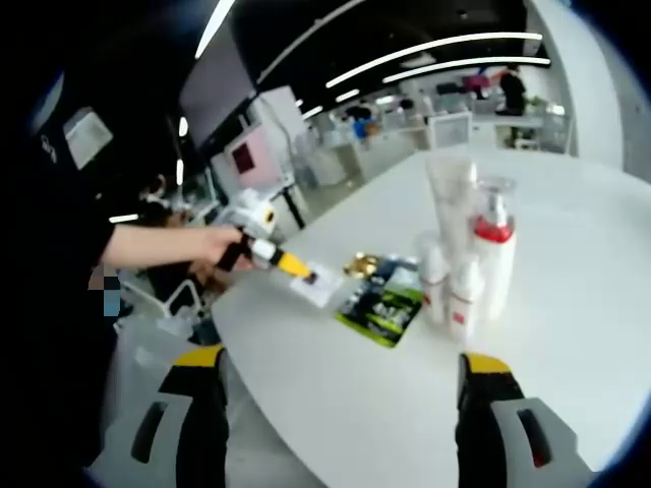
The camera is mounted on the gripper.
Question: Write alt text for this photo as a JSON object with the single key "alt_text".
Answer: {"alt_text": "Wide-angle view of a white table with bottles and a packet on it, as a person's arm reaches in from the left with a yellow-tipped tool."}

Question: The dark green sachet at (385, 305) from the point at (323, 287), distance?
Answer: 94 millimeters

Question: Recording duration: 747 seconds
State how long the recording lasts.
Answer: The recording lasts 747 seconds.

Question: Now find how far the skincare bottles at (468, 254) is from the spot at (462, 320).
Answer: 68 millimeters

Question: What depth would a depth sensor at the camera report for the spot at (491, 240)?
Answer: 154 millimeters

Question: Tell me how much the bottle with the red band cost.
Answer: The photo doesn't show a price, so I can't tell what that bottle cost.

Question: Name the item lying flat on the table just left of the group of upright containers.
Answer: A black and green packet

Question: Which is more close to camera, the point at (323, 287) or the skincare bottles at (468, 254)?
Answer: the skincare bottles

